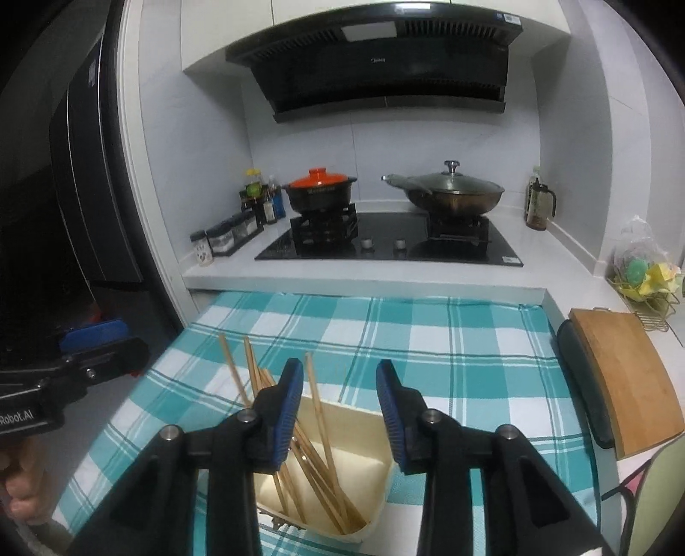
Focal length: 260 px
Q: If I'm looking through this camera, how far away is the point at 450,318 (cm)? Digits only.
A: 50.8
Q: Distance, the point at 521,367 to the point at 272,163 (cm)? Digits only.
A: 116.7
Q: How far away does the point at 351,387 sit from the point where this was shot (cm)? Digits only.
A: 40.2
